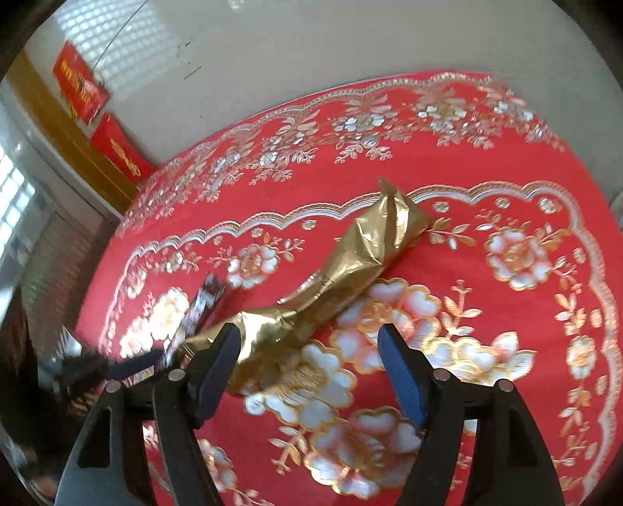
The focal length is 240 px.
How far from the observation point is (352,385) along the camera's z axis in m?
0.117

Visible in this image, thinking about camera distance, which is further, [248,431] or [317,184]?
[317,184]

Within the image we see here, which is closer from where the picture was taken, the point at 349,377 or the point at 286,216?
the point at 349,377

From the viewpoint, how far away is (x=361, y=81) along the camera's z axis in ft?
1.044

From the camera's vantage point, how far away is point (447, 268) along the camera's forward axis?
0.127m

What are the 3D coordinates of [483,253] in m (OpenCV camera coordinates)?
(0.109, -0.006, 0.120)

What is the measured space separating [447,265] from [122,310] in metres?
0.366

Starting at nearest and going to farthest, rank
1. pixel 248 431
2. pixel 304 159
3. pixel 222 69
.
pixel 248 431, pixel 304 159, pixel 222 69

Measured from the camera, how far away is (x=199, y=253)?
0.760ft

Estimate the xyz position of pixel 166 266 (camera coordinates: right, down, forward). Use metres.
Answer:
(-0.170, 0.004, 0.250)

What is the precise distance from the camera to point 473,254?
123 millimetres

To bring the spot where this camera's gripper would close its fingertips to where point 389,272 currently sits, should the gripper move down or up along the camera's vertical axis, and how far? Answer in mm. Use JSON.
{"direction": "up", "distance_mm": 31}

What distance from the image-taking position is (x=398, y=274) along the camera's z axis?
0.456 ft

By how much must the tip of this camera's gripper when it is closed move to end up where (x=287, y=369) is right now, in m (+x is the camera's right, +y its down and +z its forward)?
(-0.014, 0.028, 0.006)

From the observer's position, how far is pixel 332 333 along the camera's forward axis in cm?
13.7

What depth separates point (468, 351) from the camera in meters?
0.099

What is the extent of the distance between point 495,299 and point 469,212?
6.5 cm

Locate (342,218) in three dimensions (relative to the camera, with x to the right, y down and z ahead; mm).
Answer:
(26, -34, 179)

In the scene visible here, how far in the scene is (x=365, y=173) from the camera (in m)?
0.195

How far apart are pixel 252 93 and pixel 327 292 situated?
1.446ft

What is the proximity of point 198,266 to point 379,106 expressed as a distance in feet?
0.942

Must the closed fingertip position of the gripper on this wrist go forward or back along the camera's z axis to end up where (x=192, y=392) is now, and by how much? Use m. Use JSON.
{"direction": "back", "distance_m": 0.065}

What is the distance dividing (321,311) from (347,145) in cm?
17.9

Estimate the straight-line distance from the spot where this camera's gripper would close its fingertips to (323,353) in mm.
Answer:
19

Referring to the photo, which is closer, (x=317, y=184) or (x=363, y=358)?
(x=363, y=358)

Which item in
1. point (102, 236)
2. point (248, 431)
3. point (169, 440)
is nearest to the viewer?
point (169, 440)

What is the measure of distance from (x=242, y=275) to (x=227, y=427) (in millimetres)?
119
